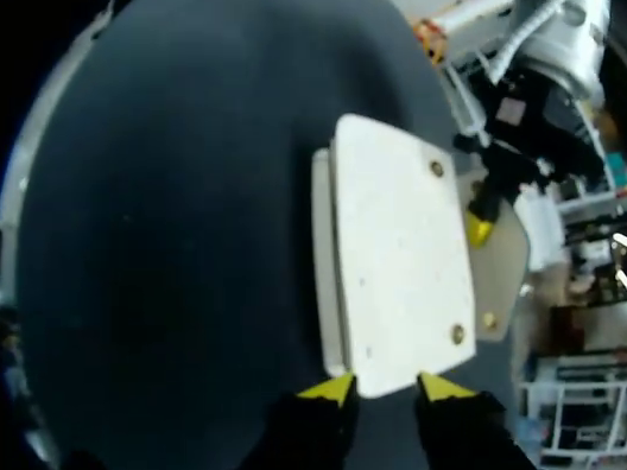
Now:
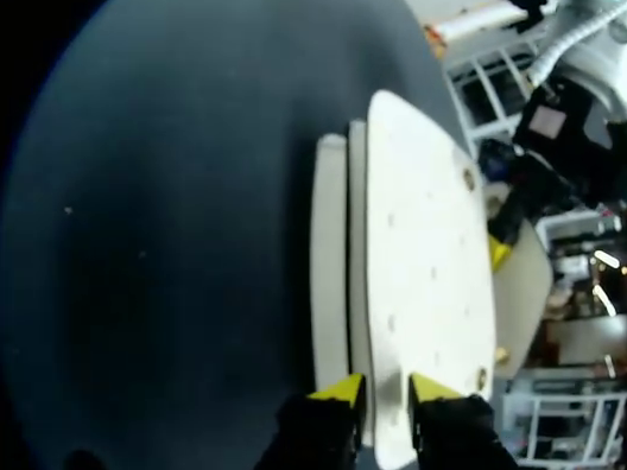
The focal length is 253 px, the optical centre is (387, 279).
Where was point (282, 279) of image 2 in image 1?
[290, 261]
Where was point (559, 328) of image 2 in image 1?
[583, 314]
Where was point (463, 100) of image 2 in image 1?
[470, 90]
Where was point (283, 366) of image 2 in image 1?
[292, 325]
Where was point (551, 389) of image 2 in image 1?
[575, 377]
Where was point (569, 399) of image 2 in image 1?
[592, 386]
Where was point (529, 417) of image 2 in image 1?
[553, 406]
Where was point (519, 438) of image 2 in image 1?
[543, 428]
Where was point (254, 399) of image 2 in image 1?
[269, 350]
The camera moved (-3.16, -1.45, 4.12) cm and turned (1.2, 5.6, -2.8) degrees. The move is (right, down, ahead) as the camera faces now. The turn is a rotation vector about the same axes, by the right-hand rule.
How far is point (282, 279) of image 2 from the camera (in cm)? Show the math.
In image 1: (290, 261)
Lens distortion: too large to triangulate
Estimated depth ≈ 13.5 cm
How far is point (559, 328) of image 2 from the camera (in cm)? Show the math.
In image 1: (583, 314)
Lens distortion: too large to triangulate
Estimated depth ≈ 333.9 cm
